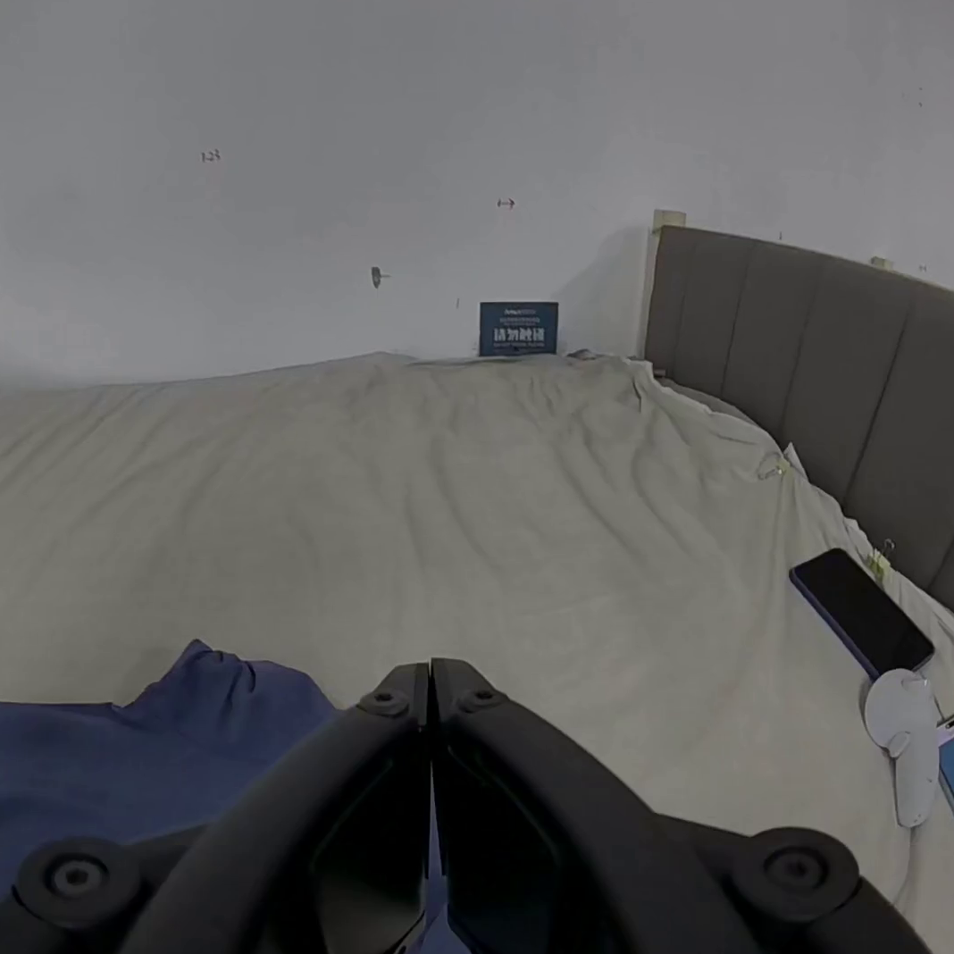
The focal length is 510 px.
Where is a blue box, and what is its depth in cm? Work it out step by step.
Position in the image: (513, 328)
Endpoints: (480, 329), (556, 329)
Size in the image = 556 − 480 = 76 px
True size ≈ 17.5 cm
Depth = focal length × true size ÷ size in the image = 510 × 17.5 ÷ 76 = 117.4 cm
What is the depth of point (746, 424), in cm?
62.1
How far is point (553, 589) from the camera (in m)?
0.44
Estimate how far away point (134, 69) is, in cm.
74.5
